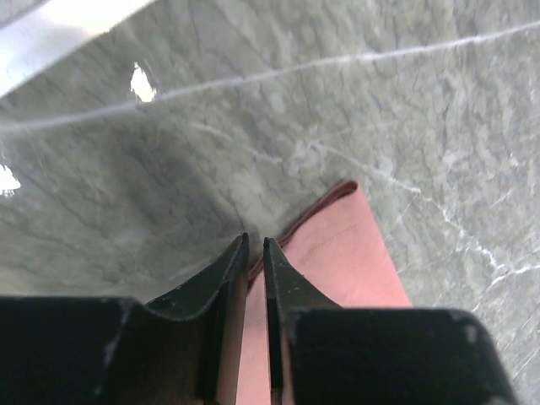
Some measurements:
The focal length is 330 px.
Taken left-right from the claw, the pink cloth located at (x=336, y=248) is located 4 centimetres right.
